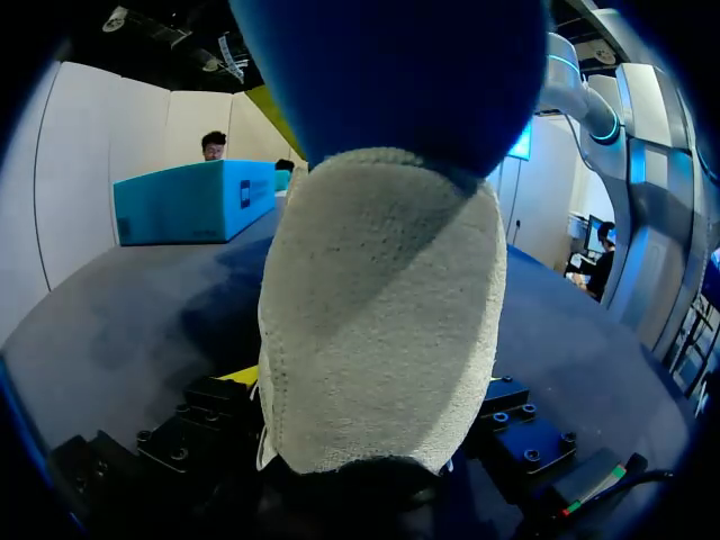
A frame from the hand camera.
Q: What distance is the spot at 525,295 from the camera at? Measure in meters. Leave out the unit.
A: 0.271
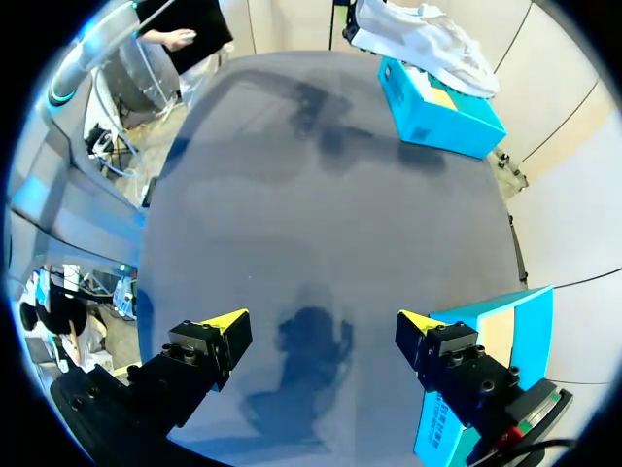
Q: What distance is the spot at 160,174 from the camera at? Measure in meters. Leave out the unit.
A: 0.402
